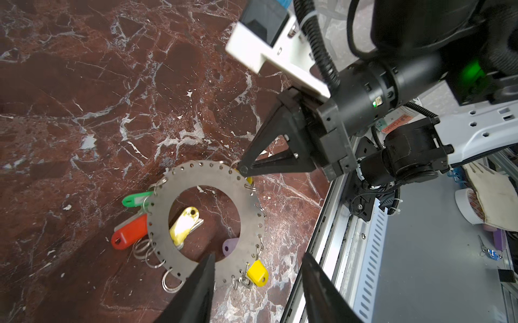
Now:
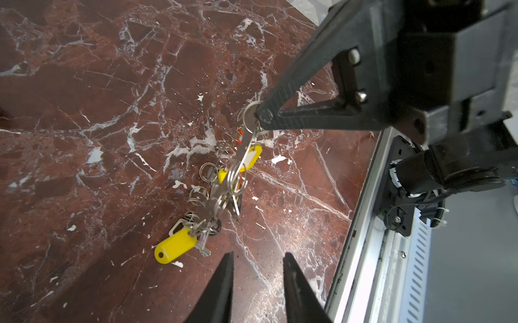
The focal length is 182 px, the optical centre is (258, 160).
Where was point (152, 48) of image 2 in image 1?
[143, 44]
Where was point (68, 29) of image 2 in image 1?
[58, 20]
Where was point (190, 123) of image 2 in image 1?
[180, 117]
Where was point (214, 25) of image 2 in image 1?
[202, 26]
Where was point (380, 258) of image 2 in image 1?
[344, 239]
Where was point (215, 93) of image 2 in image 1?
[203, 90]
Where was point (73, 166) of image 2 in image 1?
[67, 151]
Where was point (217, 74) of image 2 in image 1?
[205, 72]
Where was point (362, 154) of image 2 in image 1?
hidden
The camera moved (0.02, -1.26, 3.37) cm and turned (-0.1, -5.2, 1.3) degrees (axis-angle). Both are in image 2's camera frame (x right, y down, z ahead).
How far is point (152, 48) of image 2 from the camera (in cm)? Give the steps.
Same point in image 1: (143, 44)
Lens distortion: small, but non-square pixels can throw off triangulation
Estimated depth ≈ 30.4 cm
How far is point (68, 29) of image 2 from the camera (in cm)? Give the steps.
Same point in image 1: (58, 20)
Lens distortion: small, but non-square pixels can throw off triangulation
Estimated depth ≈ 27.2 cm
